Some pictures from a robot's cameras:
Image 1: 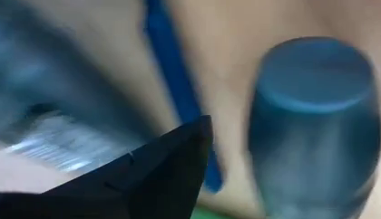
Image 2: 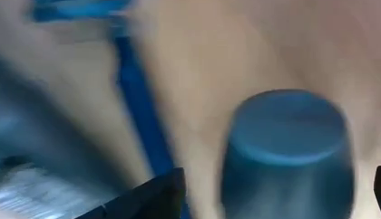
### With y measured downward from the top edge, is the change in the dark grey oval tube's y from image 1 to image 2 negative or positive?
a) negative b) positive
b) positive

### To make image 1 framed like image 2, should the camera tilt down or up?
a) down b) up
b) up

